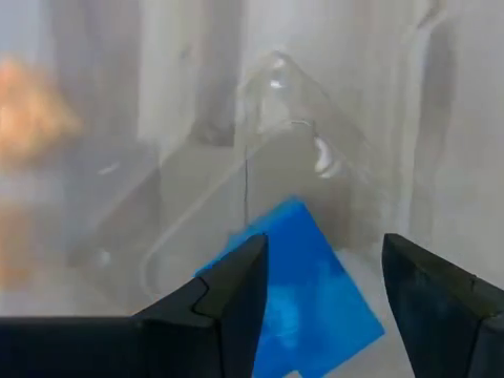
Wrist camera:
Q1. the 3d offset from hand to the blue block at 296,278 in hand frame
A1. left 0.4 in, down 1.1 in, forward 1.0 in

